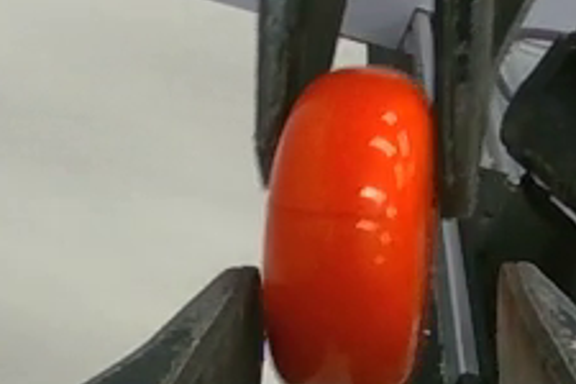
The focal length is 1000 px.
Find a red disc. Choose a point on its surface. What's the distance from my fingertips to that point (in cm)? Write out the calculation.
Where the fingertips would meet: at (375, 283), depth ≈ 14.9 cm
Red disc: at (352, 188), depth ≈ 12.3 cm
Forward = object depth − fingertip depth = 12.3 − 14.9 = -2.6 cm
Right of the fingertips ≈ -0.2 cm
Down from the fingertips ≈ -1.5 cm
Distance = √(forward² + right² + down²) = √((-2.6)² + (-0.2)² + (-1.5)²) = 3.0 cm
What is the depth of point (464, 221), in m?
0.589
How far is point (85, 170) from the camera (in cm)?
52.5
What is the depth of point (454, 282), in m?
0.553
